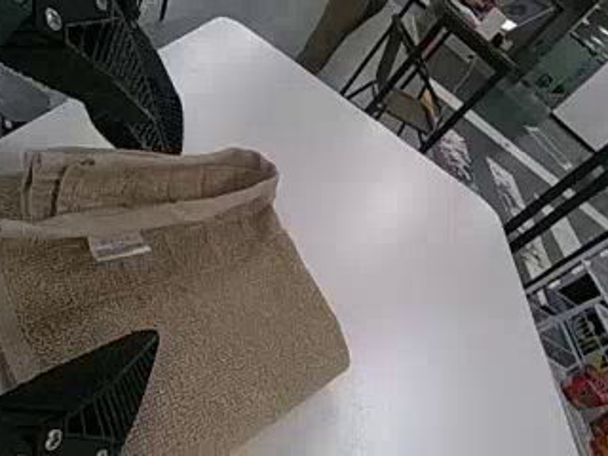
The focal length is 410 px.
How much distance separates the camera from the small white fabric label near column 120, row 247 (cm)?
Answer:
25.4
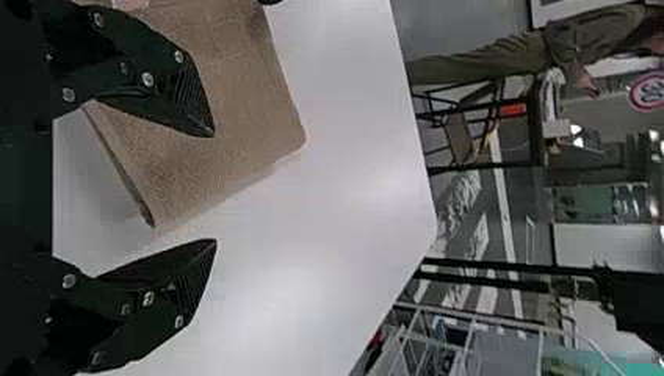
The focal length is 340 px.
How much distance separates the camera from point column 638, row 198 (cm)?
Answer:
702.2
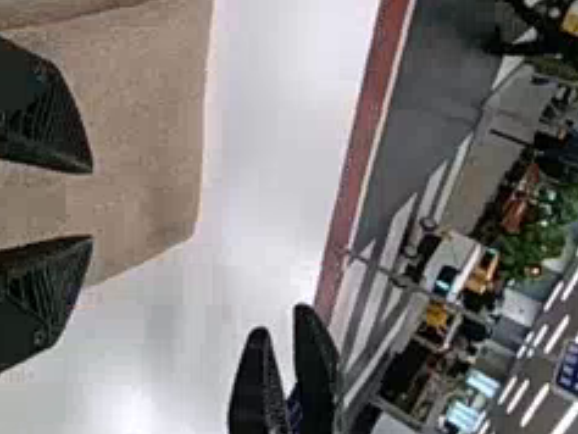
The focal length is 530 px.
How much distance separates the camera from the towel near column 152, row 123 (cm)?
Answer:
30.1
